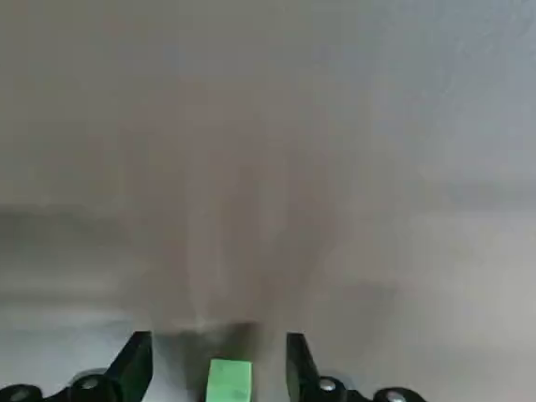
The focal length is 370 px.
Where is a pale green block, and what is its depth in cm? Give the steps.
Position in the image: (230, 377)
Endpoints: (207, 389), (250, 392)
Size in pixels = √((250 − 207)² + (392 − 389)²) = 43 px
Real size ≈ 1.9 cm
Distance from the camera = focal length × real size / size in pixels = 370 × 1.9 / 43 = 16.3 cm
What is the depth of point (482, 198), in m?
0.150
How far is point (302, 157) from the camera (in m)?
0.145
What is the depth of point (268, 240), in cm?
15.8
